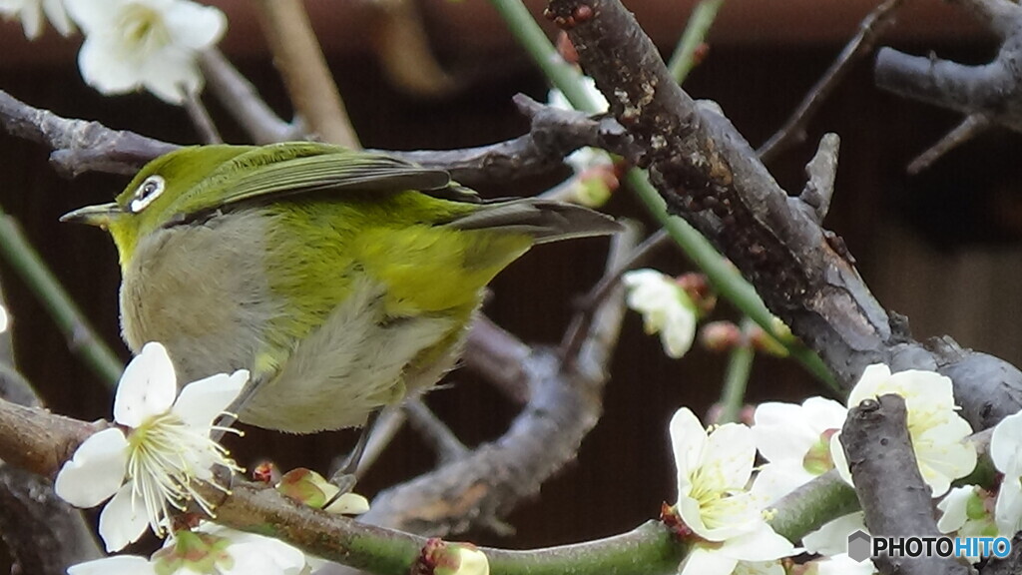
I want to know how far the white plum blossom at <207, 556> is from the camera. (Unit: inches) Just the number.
9.4

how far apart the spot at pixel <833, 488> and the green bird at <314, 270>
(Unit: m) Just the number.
0.125

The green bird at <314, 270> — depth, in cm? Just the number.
32.6

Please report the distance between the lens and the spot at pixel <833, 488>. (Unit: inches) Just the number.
9.6

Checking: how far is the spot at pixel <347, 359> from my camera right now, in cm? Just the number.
31.9

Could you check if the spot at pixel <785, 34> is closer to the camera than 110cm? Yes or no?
yes

